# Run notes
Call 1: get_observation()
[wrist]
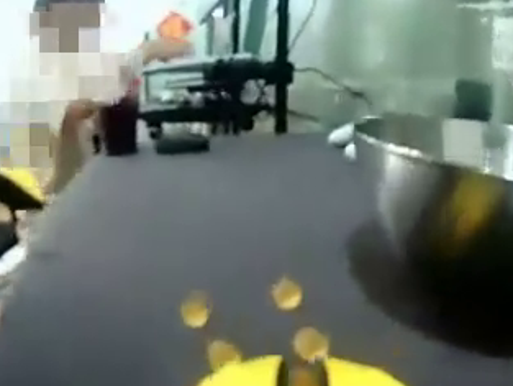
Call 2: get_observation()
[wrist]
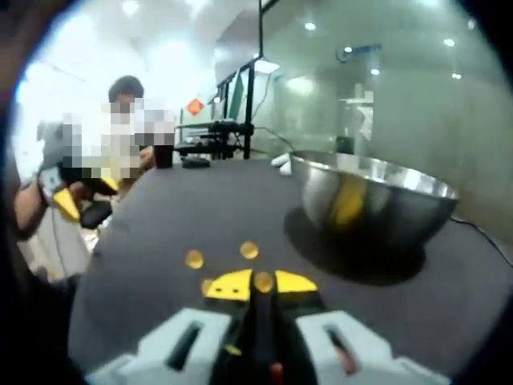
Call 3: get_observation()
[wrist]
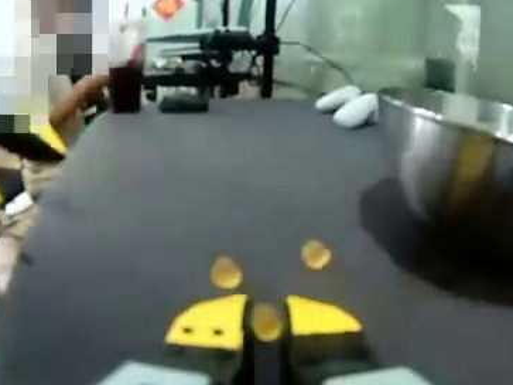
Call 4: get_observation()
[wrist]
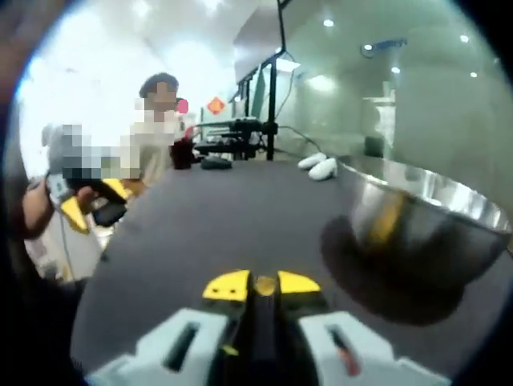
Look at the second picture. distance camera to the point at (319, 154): 228 mm.
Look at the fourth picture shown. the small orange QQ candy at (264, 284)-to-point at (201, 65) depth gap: 2288 mm.
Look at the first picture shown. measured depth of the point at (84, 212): 331 mm.
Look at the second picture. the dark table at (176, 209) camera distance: 232 mm.
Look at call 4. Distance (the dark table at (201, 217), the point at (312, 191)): 226 mm.
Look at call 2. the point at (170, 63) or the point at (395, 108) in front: The point at (395, 108).
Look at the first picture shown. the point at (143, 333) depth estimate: 163 mm.
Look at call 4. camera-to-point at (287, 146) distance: 1249 mm.
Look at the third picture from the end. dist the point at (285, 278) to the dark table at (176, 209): 200 mm.
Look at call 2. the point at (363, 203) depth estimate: 92 mm.
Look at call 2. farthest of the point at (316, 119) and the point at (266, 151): The point at (266, 151).
